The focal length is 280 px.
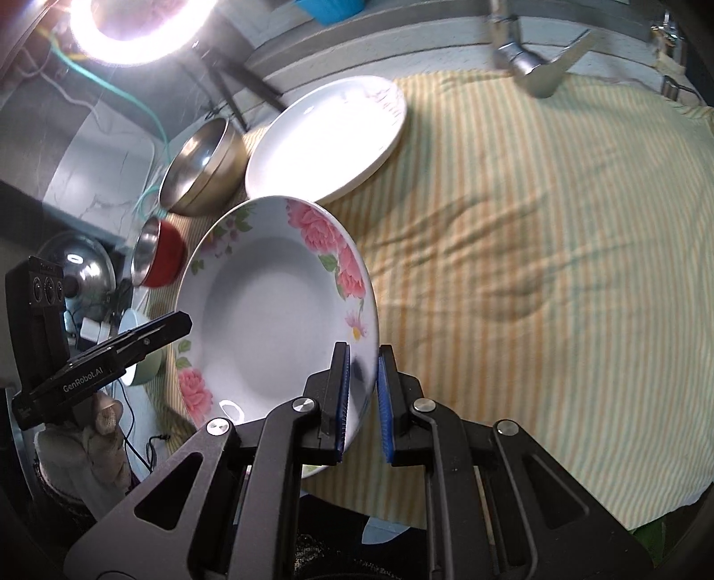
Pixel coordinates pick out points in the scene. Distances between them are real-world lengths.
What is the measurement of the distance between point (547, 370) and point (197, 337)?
253mm

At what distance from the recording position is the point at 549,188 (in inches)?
6.37

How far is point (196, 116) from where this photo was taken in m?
0.48

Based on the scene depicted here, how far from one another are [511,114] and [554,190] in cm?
8.8

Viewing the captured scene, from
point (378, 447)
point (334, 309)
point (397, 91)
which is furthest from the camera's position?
point (397, 91)

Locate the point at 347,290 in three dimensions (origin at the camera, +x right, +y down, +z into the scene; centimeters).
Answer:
(-0.5, 0.4, 13.7)

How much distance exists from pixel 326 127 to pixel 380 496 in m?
0.36

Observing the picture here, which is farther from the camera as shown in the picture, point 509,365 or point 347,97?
point 347,97

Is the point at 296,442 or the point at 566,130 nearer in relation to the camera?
the point at 296,442

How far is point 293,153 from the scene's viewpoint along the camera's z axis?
287 mm

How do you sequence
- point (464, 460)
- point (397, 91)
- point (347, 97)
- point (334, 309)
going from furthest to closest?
point (347, 97) > point (397, 91) > point (334, 309) > point (464, 460)

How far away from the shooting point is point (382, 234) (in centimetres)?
21.0

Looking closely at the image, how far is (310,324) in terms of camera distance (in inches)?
6.34

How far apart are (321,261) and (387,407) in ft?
0.31

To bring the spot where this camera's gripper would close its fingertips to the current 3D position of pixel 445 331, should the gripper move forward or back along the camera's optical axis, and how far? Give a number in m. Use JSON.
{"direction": "forward", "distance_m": 0.045}

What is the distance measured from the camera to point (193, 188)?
246 mm

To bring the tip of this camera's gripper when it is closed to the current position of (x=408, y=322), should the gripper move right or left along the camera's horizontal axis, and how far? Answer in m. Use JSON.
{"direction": "right", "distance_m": 0.033}

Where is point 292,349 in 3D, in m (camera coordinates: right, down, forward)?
(-0.042, 0.042, 0.165)

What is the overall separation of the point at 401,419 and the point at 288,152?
0.30 metres

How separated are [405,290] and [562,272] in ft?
0.37

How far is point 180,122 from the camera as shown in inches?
19.28

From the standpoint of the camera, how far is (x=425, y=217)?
199mm

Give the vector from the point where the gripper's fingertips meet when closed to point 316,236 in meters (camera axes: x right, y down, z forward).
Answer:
(-0.025, -0.062, 0.022)

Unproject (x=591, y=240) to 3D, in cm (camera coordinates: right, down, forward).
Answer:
(16.5, -3.0, 14.1)

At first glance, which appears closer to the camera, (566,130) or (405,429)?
(405,429)

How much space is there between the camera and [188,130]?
51.6 centimetres

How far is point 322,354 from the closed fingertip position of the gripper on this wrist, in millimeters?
34
